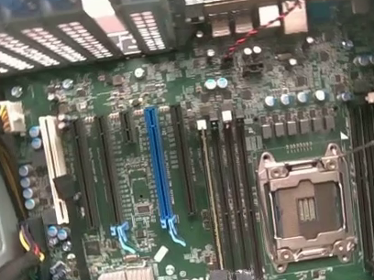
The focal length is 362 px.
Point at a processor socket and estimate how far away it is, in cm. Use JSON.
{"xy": [306, 207], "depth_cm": 30.2}
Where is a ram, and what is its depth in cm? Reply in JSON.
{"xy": [212, 188], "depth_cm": 29.7}
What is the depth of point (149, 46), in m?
0.266
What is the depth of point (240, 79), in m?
0.294
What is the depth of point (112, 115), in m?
0.295
